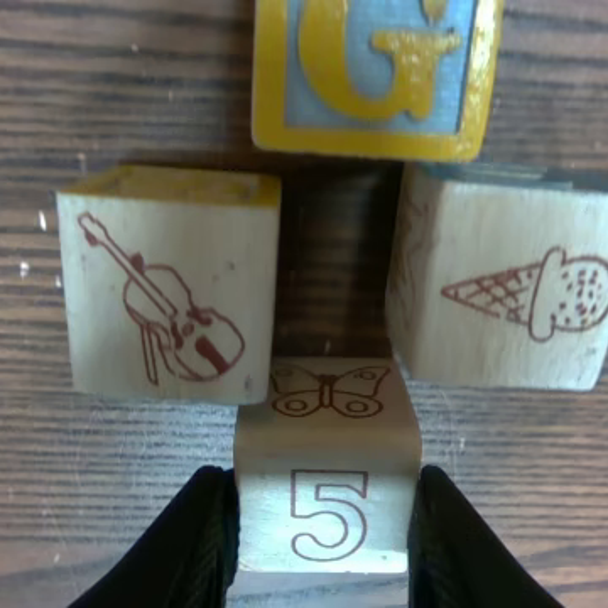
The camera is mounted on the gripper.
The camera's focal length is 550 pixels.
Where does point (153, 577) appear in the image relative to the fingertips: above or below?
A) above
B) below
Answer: B
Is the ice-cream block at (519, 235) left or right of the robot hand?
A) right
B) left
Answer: A
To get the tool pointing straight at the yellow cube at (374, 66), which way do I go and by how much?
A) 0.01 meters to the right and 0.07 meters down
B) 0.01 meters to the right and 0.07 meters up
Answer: B
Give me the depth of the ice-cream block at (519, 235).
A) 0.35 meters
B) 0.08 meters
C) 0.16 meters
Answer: B
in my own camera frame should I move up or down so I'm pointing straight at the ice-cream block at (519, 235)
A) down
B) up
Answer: B
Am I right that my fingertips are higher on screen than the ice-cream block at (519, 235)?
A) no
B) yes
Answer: A
